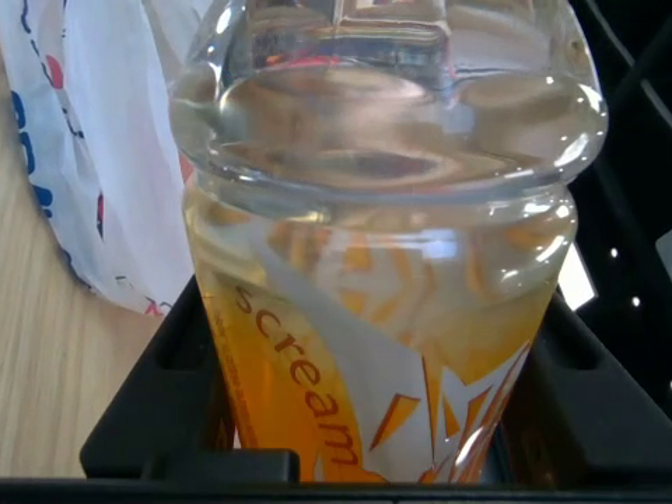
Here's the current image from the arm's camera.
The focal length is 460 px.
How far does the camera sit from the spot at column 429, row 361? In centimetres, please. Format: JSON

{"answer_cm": 7}

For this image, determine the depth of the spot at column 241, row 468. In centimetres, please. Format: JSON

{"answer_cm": 6}

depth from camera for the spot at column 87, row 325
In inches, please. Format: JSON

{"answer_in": 9}

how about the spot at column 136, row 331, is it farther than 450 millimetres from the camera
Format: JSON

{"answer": false}

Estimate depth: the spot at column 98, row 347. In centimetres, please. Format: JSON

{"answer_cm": 22}

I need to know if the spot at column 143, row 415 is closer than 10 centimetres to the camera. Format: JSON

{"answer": true}

